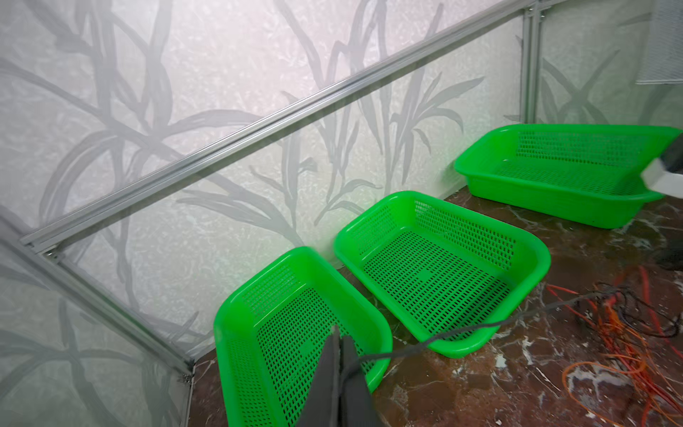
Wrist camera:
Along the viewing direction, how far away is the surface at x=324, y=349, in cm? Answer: 8.5 centimetres
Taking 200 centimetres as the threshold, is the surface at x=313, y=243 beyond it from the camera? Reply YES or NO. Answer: NO
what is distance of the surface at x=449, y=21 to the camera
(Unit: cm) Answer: 58.0 centimetres
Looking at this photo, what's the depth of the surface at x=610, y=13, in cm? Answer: 53.3 centimetres
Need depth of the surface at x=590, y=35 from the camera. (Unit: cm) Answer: 57.7 centimetres
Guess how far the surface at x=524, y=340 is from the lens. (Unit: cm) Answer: 38.3 centimetres
